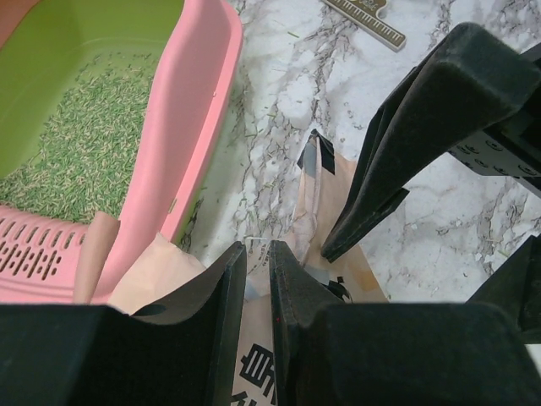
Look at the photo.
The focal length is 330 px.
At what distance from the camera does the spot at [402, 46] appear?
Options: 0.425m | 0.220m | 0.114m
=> 0.425m
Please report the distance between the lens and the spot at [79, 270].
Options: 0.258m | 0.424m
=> 0.258m
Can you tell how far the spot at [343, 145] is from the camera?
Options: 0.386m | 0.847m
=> 0.386m
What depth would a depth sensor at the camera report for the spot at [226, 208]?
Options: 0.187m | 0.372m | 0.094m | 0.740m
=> 0.372m
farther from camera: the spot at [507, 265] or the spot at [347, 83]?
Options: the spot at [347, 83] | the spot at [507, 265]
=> the spot at [347, 83]
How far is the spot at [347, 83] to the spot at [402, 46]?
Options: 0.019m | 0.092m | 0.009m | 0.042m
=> 0.092m
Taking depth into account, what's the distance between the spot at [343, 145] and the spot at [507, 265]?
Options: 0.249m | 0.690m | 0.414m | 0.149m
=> 0.249m
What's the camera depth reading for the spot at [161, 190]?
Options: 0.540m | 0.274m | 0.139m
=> 0.274m
